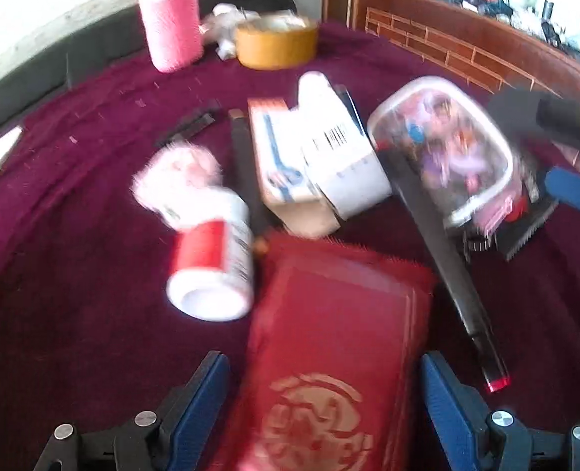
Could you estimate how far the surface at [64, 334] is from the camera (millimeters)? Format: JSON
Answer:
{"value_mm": 130}
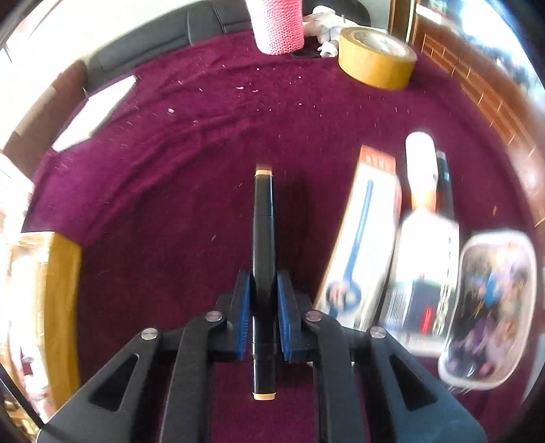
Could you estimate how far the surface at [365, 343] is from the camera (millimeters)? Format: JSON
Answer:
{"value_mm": 67}
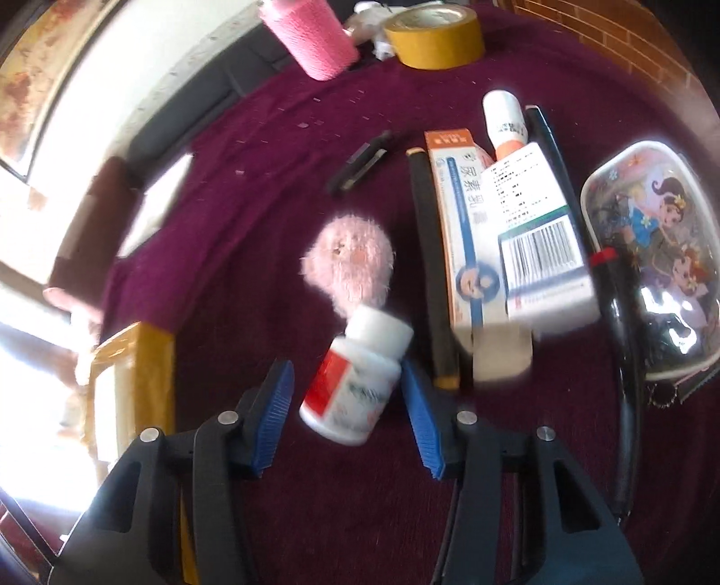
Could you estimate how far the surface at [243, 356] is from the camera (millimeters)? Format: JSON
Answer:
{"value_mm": 179}
